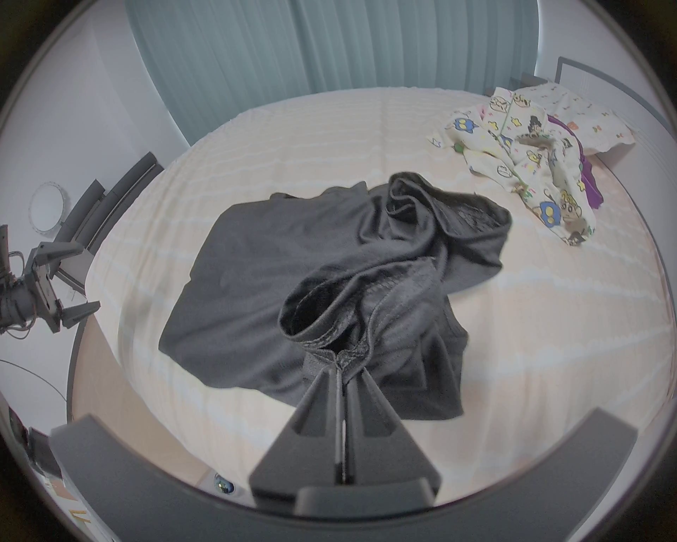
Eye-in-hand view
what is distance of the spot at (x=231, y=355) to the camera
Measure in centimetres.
~12.8 cm.
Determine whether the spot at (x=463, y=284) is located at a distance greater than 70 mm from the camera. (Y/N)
Y.
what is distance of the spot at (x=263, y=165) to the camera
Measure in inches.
~13.1 in.
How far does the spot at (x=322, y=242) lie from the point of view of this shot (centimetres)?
~17.5 cm.
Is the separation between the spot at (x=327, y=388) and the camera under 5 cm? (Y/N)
N.
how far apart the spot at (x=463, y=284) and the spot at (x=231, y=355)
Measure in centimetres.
~19.5 cm.
